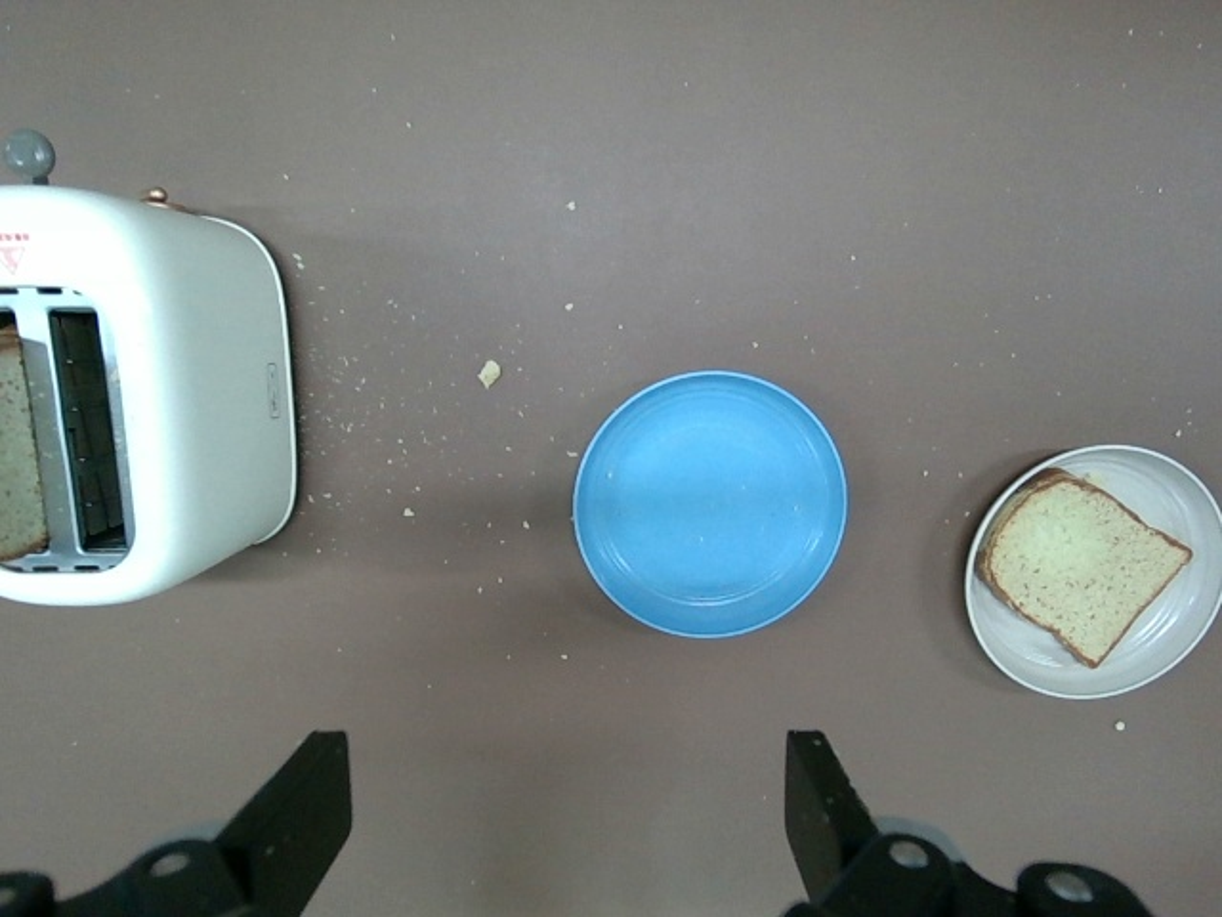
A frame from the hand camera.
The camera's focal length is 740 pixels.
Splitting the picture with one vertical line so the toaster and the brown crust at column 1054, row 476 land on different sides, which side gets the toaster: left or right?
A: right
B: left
B
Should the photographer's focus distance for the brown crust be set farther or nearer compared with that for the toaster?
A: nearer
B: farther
B
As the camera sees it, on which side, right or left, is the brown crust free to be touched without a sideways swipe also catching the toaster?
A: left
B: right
B
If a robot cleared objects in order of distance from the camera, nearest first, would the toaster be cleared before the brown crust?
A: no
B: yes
B
